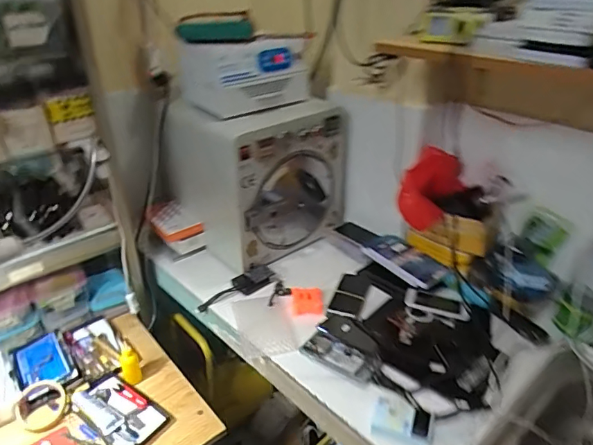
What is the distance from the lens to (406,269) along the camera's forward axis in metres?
1.103

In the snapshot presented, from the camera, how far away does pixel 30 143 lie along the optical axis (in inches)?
34.85

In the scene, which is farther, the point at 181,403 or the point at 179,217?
the point at 179,217

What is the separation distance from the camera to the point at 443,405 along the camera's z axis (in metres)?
0.817

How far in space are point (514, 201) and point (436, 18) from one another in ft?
1.444

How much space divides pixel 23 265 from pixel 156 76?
502 mm

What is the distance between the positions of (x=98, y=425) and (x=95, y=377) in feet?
0.401

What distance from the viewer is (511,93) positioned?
938 millimetres

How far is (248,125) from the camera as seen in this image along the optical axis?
1078 mm

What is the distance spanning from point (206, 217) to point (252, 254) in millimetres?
165

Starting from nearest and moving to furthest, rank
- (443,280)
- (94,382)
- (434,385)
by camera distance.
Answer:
(434,385)
(94,382)
(443,280)

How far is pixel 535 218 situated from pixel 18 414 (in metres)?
1.111

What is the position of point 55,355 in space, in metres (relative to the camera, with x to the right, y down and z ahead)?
(-0.517, 0.285, 0.994)

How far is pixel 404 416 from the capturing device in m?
0.775

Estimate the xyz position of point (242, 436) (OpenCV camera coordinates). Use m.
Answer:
(-0.165, 0.650, 1.412)

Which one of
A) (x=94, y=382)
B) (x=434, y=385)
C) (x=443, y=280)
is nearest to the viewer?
(x=434, y=385)

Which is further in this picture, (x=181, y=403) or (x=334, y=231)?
(x=334, y=231)

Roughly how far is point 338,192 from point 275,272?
0.901 feet

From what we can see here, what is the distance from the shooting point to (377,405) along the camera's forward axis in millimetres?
819

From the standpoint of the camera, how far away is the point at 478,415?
2.609ft

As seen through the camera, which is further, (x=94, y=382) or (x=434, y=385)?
(x=94, y=382)

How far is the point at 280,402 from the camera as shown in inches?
57.51

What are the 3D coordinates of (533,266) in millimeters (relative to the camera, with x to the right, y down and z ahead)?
(491, 91, 961)
